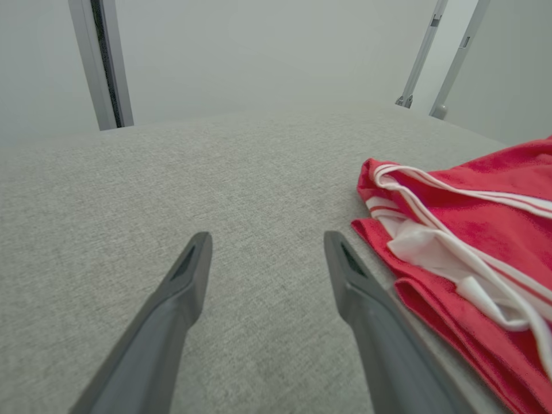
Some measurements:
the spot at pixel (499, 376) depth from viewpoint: 109 millimetres
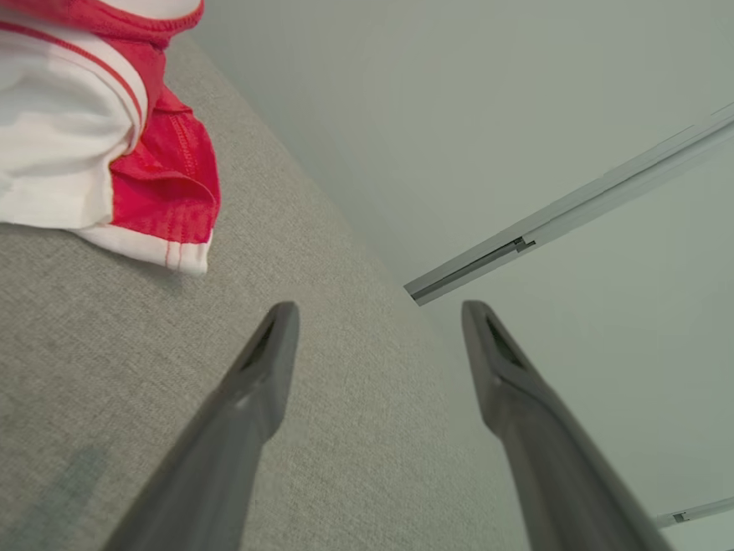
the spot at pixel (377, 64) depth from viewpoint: 601 millimetres
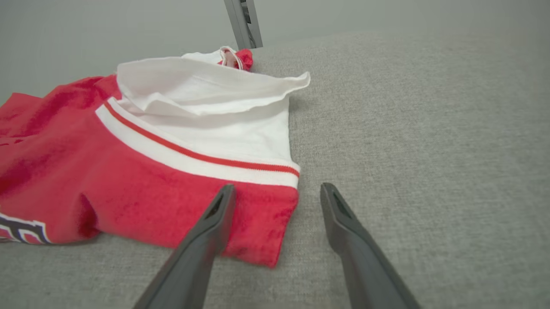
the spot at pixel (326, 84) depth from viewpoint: 184 millimetres
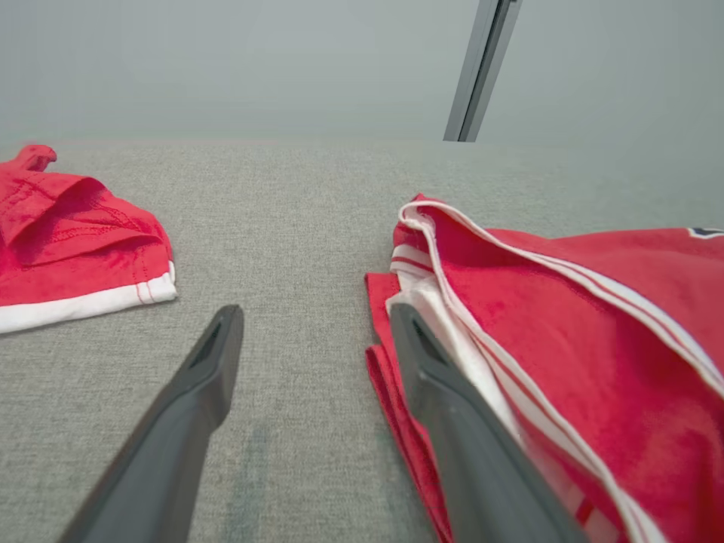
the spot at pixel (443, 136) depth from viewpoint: 696 millimetres
